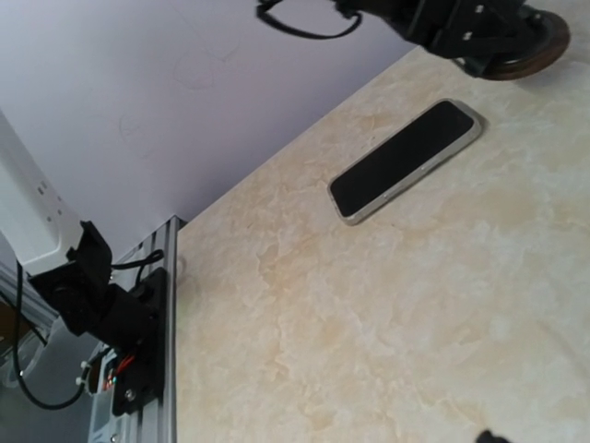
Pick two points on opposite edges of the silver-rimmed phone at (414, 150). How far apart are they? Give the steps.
Real span ~ 15.7 cm
Endpoints: (336, 208), (471, 109)
Apparent span = sqrt((471 - 336)**2 + (208 - 109)**2) = 167 px
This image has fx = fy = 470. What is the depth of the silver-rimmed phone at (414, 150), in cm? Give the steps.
Distance from the camera = focal length * real span / apparent span = 470 * 15.7 / 167 = 44.2 cm
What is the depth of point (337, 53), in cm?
60.7
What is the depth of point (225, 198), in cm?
62.8
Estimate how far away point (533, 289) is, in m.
0.273
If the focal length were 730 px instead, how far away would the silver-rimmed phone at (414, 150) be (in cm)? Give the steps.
Distance from the camera = focal length * real span / apparent span = 730 * 15.7 / 167 = 68.6 cm
